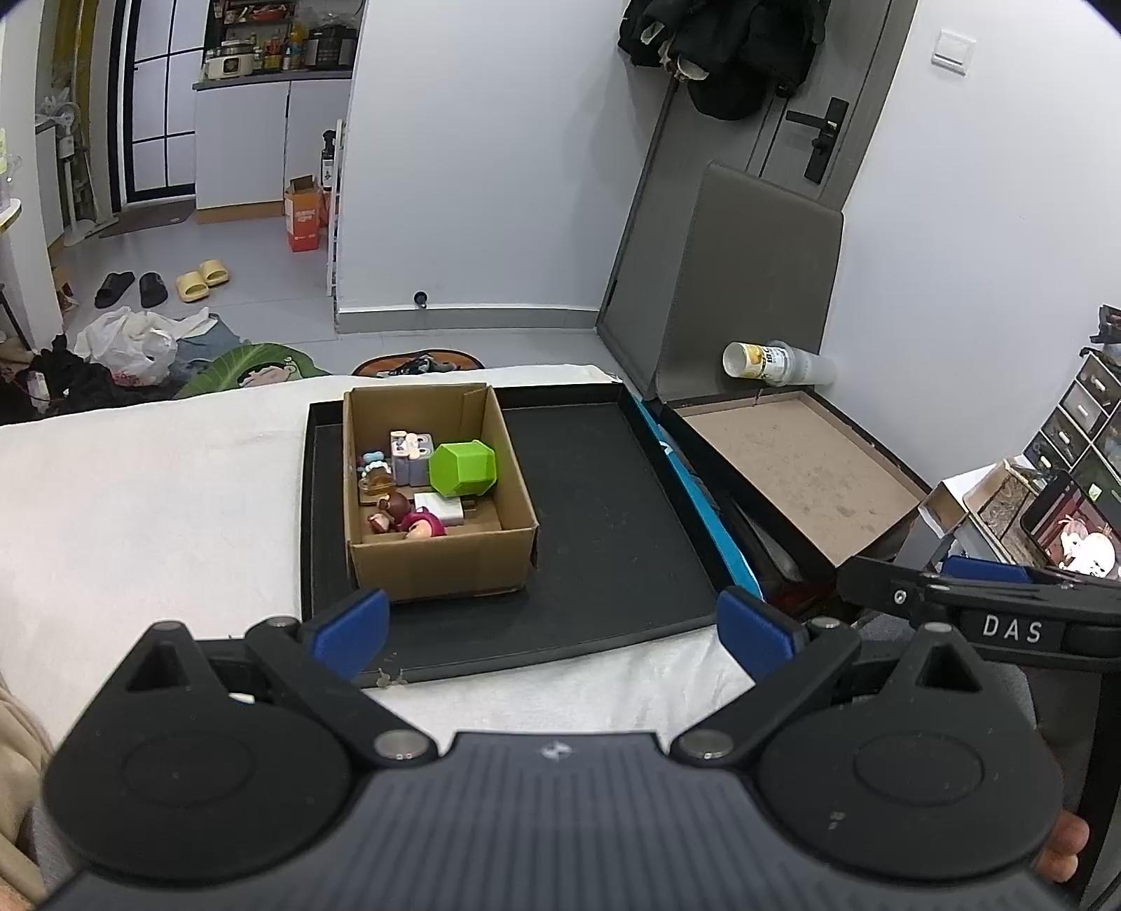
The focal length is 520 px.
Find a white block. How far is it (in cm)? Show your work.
Location: (441, 507)
Edge pixels: (414, 502), (463, 514)
Span in pixels = sqrt((463 - 414)**2 + (514 - 502)**2) = 50 px
Physical span ~ 5.2 cm
Distance = focal length * physical span / span in pixels = 520 * 5.2 / 50 = 54.1 cm
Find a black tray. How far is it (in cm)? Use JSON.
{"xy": [616, 505], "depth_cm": 60.2}
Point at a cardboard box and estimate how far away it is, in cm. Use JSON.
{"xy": [437, 554], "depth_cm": 40.7}
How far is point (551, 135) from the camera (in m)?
1.327
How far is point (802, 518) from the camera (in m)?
0.677
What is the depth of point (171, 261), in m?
1.683
